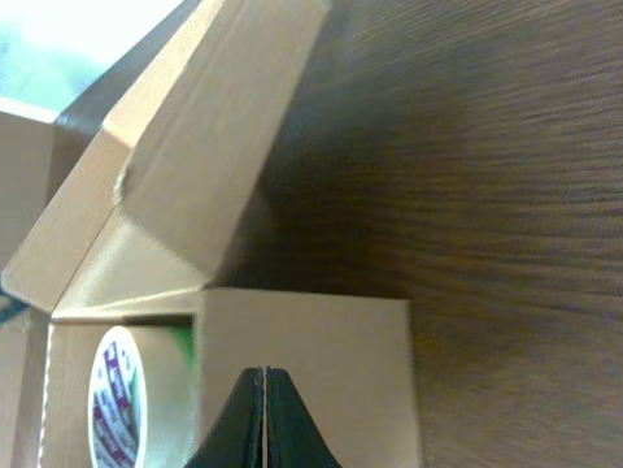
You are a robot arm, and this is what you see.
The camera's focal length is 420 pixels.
Point (415, 371) nearer to the lens than point (563, 274)? Return a boolean. Answer: False
Find the distance between point (444, 419) and the camera. [mm] Answer: 168 mm.
How far back from the lens is point (304, 81) in mm? Answer: 252 mm.
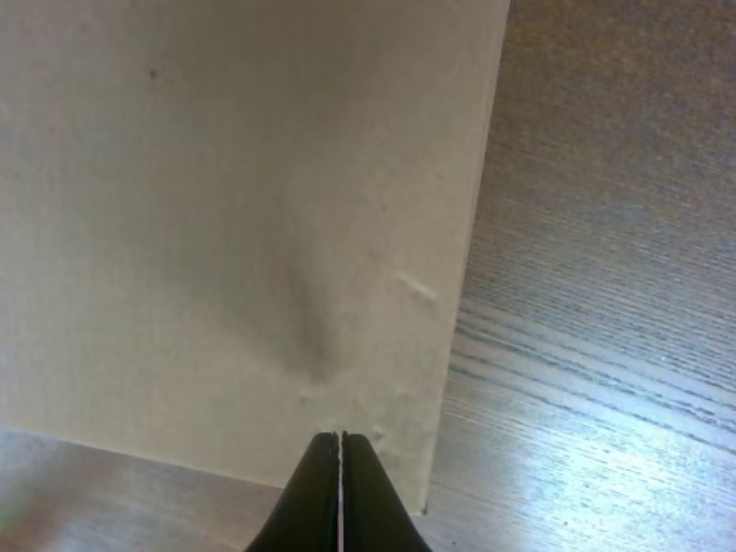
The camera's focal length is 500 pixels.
Point (206, 485) nearer to the lens than point (552, 189)? Return a boolean. Answer: False
Find the distance between point (577, 321) and the camera. [mm] Answer: 223 mm.
How far back from the lens is point (468, 351) in mm? Answer: 236 mm.
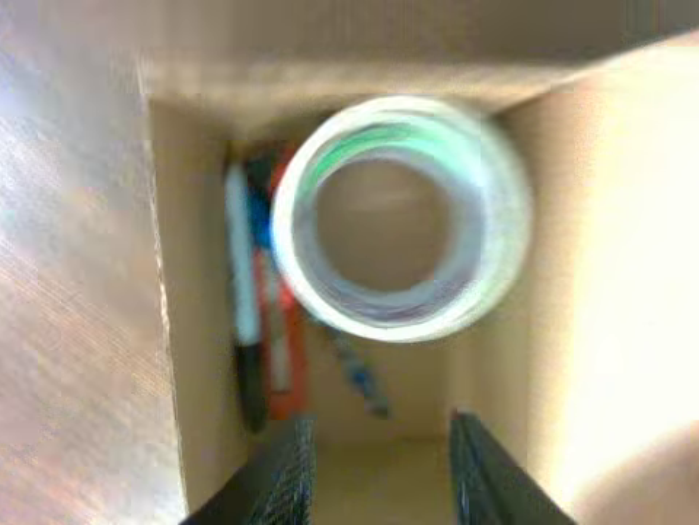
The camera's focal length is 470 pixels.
Point (328, 26) nearer to the lens than point (399, 343)? Return a boolean. Answer: True
Find the distance between point (332, 468) and the camera. [mm] Answer: 255 mm.
How far back from the lens is point (474, 433) in mm? Answer: 79 mm.
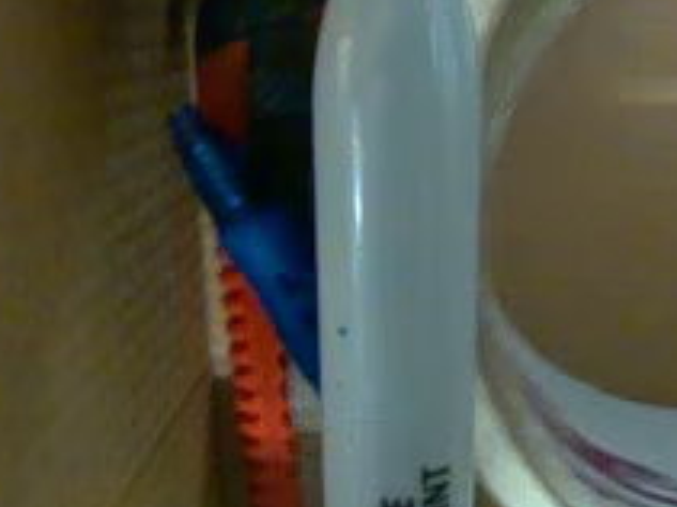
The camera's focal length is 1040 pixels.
Point (444, 239) nearer to the lens than point (511, 142)? Return a boolean. Answer: True
Find the distance between point (454, 14) and the camera. [mm] Answer: 68 mm.
How far back from the lens is point (656, 418) in mm? Answer: 168 mm.
